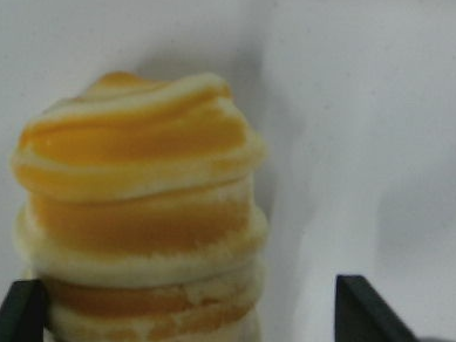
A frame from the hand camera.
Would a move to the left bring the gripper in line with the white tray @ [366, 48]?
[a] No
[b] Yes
[a] No
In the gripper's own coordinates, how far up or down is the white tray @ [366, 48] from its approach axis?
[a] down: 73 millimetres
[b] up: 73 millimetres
[b] up: 73 millimetres
